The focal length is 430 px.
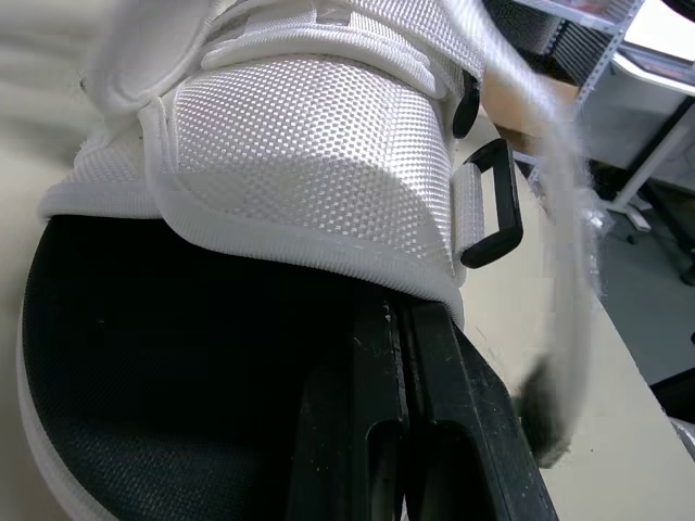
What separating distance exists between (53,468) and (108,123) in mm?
67

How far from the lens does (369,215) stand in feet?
0.25

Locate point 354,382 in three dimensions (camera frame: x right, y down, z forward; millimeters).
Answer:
(1, 17, 60)

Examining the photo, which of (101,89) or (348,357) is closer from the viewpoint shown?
(348,357)

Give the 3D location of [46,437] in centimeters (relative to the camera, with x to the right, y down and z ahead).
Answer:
(-5.3, 3.1, 7.3)

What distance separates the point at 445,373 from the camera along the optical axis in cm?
6.0

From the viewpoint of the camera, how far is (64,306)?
0.284ft

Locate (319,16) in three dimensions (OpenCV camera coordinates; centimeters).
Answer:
(-0.7, -5.4, 9.4)

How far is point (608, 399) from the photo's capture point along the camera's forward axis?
0.13 meters

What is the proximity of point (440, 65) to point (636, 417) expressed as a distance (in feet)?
0.40

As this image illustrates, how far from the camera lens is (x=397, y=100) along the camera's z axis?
9.6cm

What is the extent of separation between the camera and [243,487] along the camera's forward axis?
7.5 centimetres

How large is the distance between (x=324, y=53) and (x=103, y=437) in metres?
0.09

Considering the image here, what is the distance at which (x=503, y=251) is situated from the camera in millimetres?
92

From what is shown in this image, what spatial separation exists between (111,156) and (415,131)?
6.6cm

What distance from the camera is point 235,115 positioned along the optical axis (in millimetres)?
85

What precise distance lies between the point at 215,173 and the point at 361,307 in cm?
3.6

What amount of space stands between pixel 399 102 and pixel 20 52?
17.6 centimetres

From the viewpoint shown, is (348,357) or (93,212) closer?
(348,357)

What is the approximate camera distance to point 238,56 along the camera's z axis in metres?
0.09
